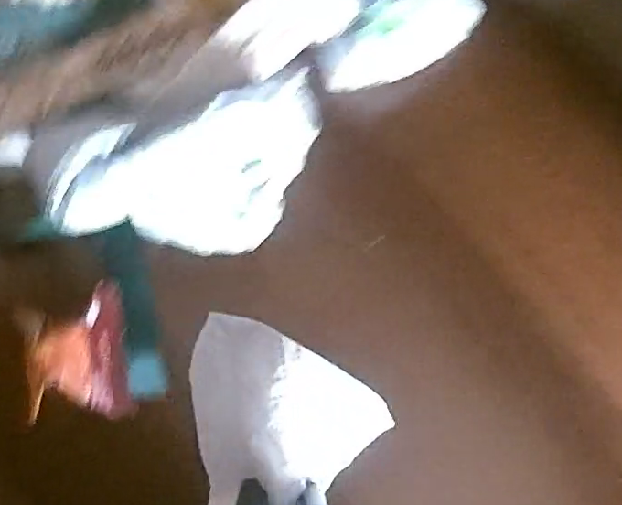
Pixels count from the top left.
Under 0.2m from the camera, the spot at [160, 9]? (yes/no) No.
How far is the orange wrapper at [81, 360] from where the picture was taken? 0.311m.
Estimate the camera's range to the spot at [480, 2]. 0.348m.
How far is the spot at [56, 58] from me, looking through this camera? 0.341m.
